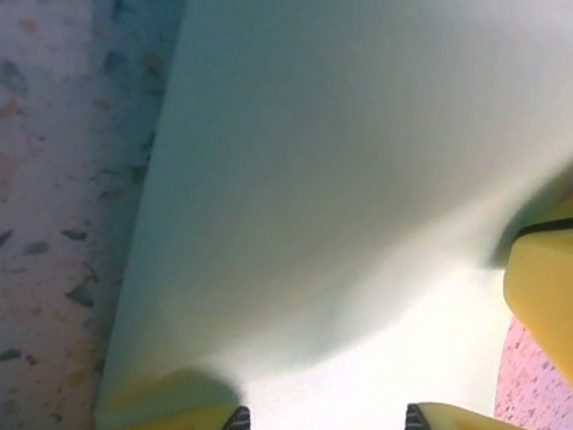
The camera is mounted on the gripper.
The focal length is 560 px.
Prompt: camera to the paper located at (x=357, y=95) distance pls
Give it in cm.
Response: 7.4cm

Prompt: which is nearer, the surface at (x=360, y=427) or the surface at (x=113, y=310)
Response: The surface at (x=113, y=310)

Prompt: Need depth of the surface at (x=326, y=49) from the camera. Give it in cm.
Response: 6.9cm

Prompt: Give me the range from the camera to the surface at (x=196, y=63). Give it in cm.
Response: 6.2cm

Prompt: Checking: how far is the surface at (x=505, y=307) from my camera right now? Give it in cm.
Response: 12.5cm

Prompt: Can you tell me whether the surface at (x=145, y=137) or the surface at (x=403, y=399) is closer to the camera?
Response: The surface at (x=145, y=137)

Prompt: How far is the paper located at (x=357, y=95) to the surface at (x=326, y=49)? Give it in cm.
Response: 0.8cm

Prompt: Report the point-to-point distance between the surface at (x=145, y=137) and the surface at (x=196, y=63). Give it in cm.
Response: 1.0cm

